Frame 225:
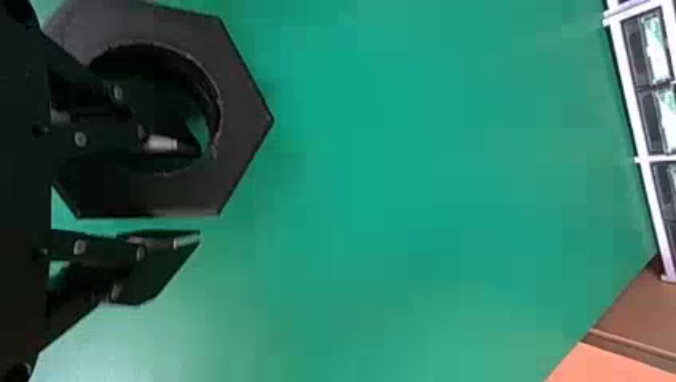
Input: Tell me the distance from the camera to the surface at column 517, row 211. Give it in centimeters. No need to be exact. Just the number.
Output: 30
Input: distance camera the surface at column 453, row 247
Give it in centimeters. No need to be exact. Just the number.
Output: 26
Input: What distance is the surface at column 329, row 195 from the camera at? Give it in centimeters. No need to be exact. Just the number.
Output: 21
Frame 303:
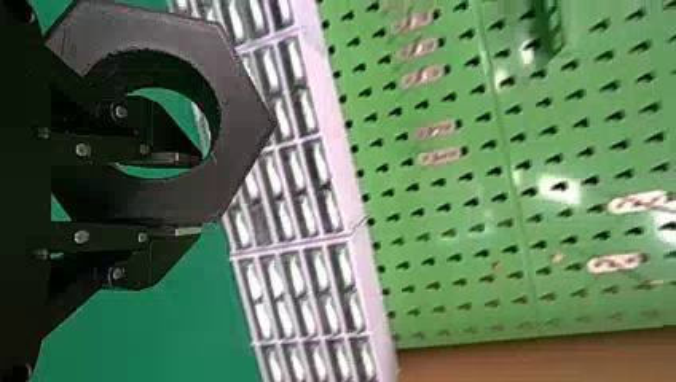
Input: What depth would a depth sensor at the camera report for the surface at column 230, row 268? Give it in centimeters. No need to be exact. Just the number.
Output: 60
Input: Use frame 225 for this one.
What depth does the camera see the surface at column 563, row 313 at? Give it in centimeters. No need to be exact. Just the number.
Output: 33
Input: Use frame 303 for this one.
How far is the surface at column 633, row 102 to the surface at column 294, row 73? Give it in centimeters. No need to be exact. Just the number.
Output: 55
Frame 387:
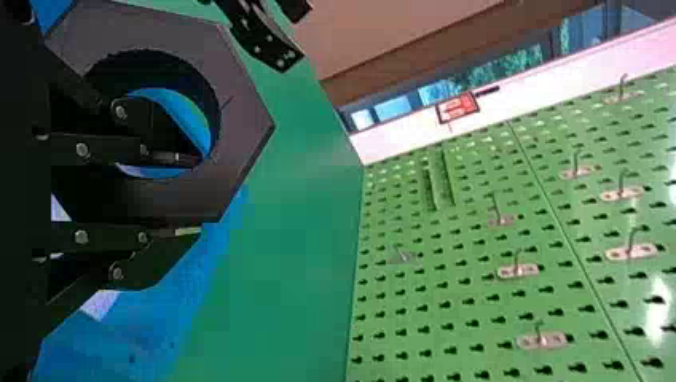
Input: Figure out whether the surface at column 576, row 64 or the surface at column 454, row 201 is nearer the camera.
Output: surface at column 454, row 201
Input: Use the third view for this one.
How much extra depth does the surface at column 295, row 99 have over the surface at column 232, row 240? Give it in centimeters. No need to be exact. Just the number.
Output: 40
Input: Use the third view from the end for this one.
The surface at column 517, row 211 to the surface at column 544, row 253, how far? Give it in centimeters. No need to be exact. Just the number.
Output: 6
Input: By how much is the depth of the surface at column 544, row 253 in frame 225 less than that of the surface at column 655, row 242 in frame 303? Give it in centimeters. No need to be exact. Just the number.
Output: 26
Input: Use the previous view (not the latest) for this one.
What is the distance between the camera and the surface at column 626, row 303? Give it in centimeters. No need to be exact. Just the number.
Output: 59
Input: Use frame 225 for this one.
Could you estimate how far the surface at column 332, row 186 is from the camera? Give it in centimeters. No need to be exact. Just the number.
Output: 22
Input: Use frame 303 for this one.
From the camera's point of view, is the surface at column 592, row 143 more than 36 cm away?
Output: Yes
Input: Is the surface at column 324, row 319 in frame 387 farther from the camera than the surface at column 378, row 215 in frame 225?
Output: Yes
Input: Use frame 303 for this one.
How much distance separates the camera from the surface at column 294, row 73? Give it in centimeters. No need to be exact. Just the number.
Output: 54
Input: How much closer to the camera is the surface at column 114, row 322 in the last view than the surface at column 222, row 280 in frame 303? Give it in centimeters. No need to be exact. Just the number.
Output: 25
